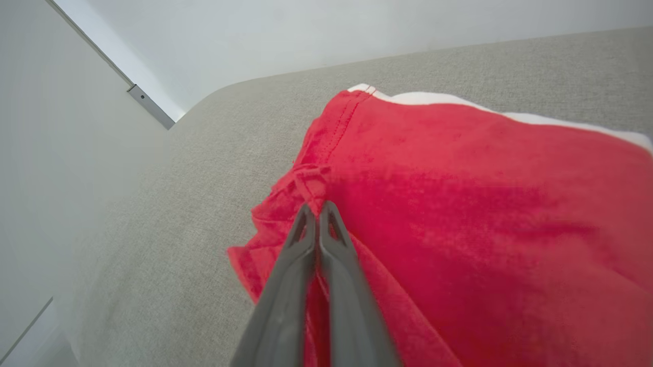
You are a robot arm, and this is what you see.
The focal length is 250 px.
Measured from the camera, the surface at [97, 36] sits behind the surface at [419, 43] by 332 millimetres.
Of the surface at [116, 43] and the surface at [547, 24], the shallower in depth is the surface at [547, 24].
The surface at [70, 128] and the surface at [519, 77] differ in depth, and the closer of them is the surface at [519, 77].
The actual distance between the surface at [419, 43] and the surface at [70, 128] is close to 969 millimetres.
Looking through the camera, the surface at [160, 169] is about 340 millimetres away.
